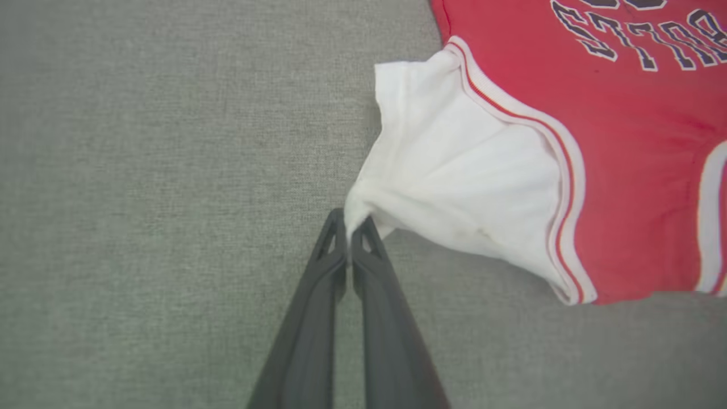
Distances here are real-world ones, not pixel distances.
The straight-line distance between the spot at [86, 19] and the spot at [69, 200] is 0.132 metres.
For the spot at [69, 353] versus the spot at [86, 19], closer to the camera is the spot at [69, 353].
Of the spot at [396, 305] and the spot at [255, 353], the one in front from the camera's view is the spot at [396, 305].
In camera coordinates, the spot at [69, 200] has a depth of 0.129 metres.
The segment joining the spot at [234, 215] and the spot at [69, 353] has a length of 0.088 metres.
